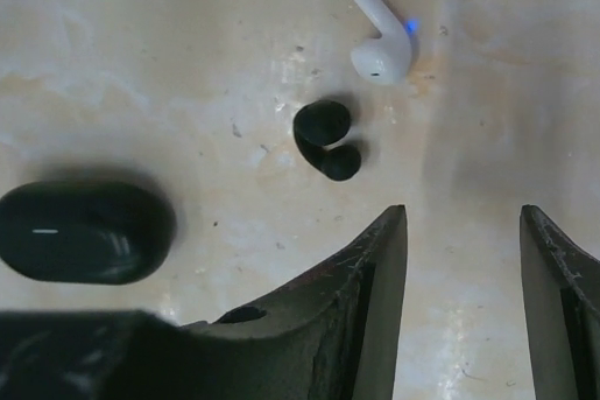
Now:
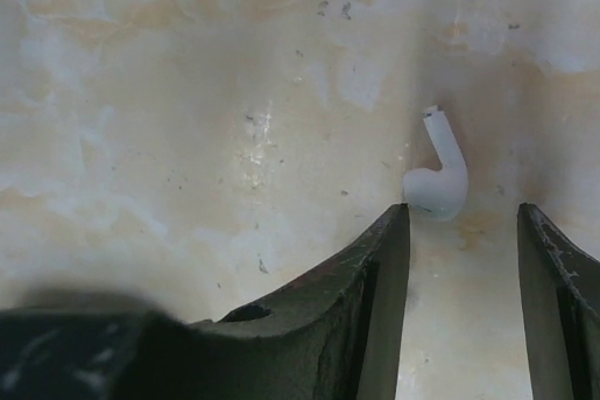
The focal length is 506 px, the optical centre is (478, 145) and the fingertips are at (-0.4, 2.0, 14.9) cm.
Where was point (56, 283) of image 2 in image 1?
[63, 162]
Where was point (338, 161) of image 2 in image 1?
[290, 16]
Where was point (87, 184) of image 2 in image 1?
[75, 63]
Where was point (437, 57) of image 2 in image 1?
out of view
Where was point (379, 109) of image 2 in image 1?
out of view
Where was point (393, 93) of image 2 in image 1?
out of view
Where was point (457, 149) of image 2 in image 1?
[391, 16]
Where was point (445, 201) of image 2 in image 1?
[391, 65]
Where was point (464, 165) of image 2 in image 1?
[402, 28]
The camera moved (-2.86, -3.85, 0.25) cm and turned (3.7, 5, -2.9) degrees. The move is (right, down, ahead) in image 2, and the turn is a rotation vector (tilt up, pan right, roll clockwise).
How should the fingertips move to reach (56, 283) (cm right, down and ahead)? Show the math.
Same point in image 1: (63, 162)
Lens distortion: small
Without the rotation = (63, 162) rotated by (-3.7, -5, 2.9) degrees = (-19, 174)
Disparity in y = 174 - 283 = -109 px
Pixels from centre = 174 - 145 = 29 px
Depth = (focal length · move down - pixels from centre · move ahead) / disparity = (506 · (-3.85) - 29 · 0.25) / (-109) = (-1948.1 - 7.25) / (-109) = -1955.35 / (-109) = 17.9 cm
Right of the camera ≈ -15.1 cm
Down from the camera ≈ 5.0 cm
From the fingertips = (right, down, depth) - fingertips = (-15.1, 5.0, 17.9) - (-0.4, 2.0, 14.9) = (-14.7, 3.0, 3.0) cm
If I closed now, would that point be between the fingertips? no
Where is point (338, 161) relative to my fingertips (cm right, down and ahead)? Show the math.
Same point in image 1: (290, 16)
Lens distortion: small
Without the rotation = (290, 16) rotated by (-3.7, -5, 2.9) degrees = (247, 36)
Disparity in y = 36 - 161 = -125 px
Pixels from centre = 36 - 145 = -109 px
Depth = (focal length · move down - pixels from centre · move ahead) / disparity = (506 · (-3.85) - (-109) · 0.25) / (-125) = (-1948.1 - (-27.25)) / (-125) = -1920.85 / (-125) = 15.4 cm
Right of the camera = (x - centre x) · depth / focal length = (338 - 478) · 15.4 / 506 = -4.3 cm
Down from the camera = (y - centre y) · depth / focal length = (161 - 145) · 15.4 / 506 = 0.5 cm
From the fingertips = (right, down, depth) - fingertips = (-4.3, 0.5, 15.4) - (-0.4, 2.0, 14.9) = (-3.9, -1.5, 0.5) cm
If I closed now, would that point be between the fingertips? no
